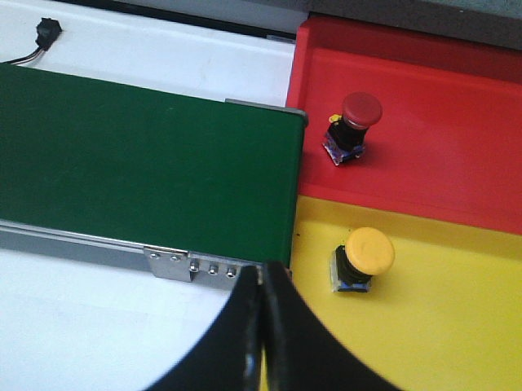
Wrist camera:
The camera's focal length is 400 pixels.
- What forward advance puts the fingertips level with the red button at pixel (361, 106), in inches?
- 10.9 inches more.
